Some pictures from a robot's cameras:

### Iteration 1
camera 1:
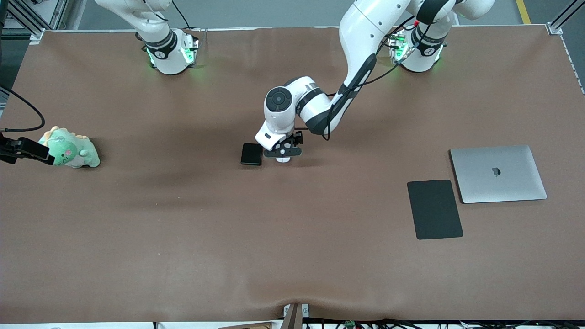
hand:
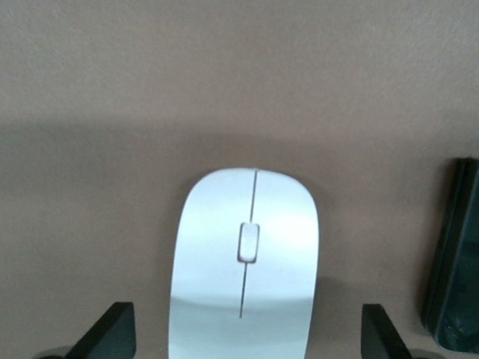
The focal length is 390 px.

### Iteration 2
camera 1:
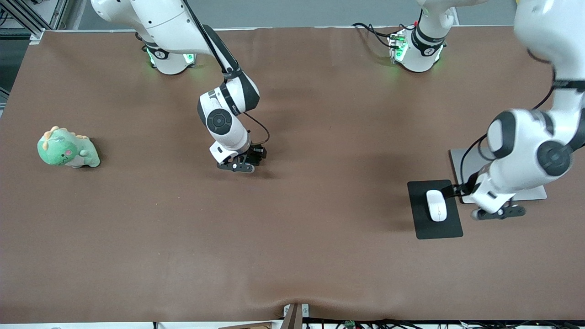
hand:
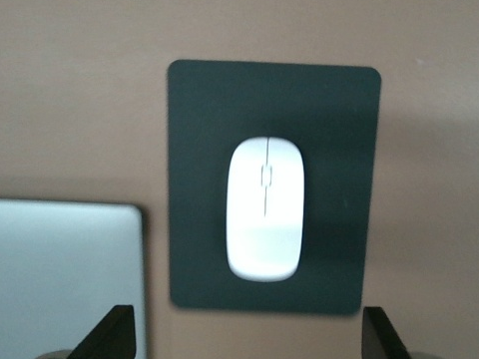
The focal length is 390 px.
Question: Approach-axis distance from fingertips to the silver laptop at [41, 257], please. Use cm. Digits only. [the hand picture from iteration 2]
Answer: 14.7

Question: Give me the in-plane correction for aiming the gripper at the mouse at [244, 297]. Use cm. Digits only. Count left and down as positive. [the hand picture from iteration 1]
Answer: +0.1, -1.7

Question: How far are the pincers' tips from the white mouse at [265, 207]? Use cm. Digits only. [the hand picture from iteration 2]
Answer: 13.7

